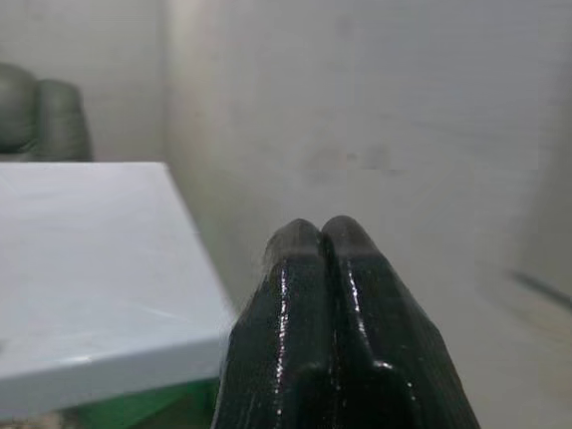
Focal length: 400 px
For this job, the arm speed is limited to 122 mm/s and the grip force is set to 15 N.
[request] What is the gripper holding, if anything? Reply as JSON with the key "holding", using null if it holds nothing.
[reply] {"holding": null}
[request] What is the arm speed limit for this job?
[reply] The arm speed limit is 122 mm/s.
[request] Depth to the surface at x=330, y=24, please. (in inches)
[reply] 16.3
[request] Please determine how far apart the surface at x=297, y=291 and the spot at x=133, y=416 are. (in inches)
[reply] 39.7
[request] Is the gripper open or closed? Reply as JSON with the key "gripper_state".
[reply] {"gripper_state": "closed"}
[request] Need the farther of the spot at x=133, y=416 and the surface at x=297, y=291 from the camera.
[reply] spot at x=133, y=416
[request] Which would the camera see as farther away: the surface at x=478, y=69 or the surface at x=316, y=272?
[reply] surface at x=478, y=69
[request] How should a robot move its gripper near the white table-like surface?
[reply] Move slowly and keep clear of its edge so the fingers don't bump into it.
